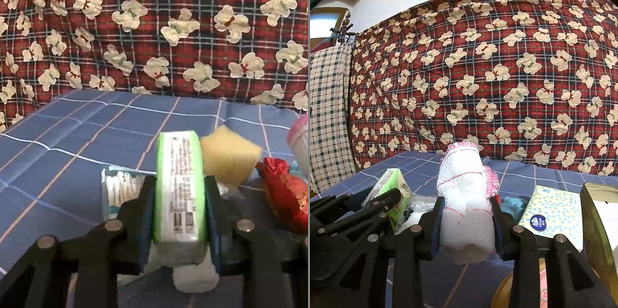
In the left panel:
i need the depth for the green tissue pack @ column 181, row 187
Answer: 10.4 cm
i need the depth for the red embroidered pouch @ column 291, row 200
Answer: 17.2 cm
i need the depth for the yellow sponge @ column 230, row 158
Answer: 23.1 cm
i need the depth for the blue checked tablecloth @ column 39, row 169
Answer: 24.7 cm
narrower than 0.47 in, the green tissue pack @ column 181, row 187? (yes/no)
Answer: no
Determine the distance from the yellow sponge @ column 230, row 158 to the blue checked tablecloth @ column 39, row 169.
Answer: 23.7 cm
